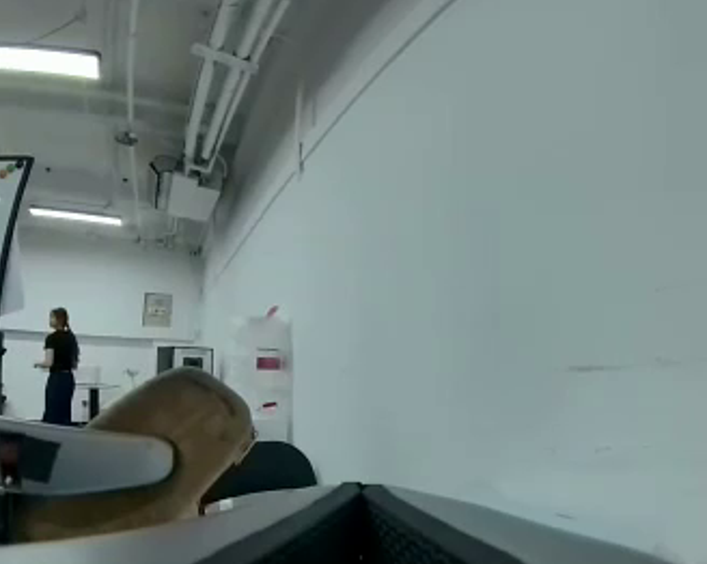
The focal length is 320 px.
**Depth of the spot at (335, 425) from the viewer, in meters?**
The spot at (335, 425) sits about 1.064 meters away.

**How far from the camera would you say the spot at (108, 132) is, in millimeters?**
Roughly 2898 millimeters.

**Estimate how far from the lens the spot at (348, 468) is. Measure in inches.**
Looks like 37.5 inches.

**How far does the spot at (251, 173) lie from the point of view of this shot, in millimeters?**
2677 millimeters or so.

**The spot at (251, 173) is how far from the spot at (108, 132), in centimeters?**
Approximately 184.0 centimeters.

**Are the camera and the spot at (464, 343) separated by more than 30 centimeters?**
yes

